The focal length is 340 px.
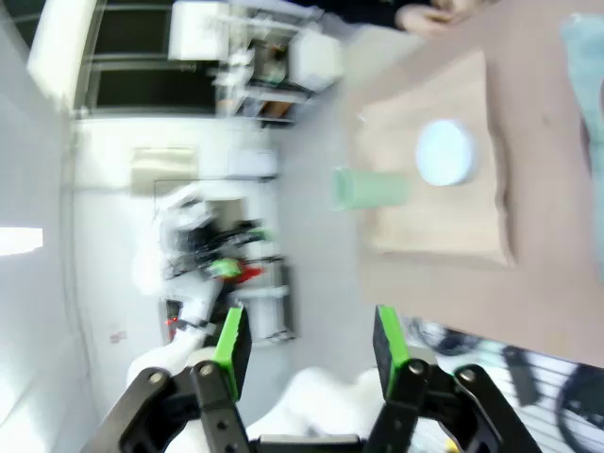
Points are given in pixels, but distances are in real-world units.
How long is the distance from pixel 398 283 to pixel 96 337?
397.7 cm

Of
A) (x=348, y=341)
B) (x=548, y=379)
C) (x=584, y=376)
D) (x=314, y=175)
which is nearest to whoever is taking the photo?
(x=584, y=376)

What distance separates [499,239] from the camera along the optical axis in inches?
19.63

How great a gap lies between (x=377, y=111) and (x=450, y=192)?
31.4 centimetres

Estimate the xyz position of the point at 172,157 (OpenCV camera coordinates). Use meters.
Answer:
(-1.626, -0.924, 3.855)

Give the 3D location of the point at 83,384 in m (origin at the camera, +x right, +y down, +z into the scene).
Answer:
(-2.411, 1.630, 2.889)

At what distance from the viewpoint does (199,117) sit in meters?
3.971

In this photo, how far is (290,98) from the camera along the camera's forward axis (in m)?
3.061

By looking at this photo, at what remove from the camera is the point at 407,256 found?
759 mm

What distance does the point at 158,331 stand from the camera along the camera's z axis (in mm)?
3737

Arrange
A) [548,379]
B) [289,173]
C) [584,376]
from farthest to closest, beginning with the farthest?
1. [289,173]
2. [548,379]
3. [584,376]

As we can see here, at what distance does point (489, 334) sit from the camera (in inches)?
21.27

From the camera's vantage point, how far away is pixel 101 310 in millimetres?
3488

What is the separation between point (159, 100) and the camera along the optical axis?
3761mm

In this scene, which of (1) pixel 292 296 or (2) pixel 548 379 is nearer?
(2) pixel 548 379

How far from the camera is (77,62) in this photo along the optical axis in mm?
2984

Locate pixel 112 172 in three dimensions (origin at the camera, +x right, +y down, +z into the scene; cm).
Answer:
(-230.9, -73.1, 358.5)

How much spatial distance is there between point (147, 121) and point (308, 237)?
2427mm

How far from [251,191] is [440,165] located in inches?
150.82

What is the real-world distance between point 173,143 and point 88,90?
1373 millimetres

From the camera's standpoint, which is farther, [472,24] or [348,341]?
[348,341]

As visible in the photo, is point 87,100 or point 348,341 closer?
point 348,341

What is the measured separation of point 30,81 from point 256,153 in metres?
2.721
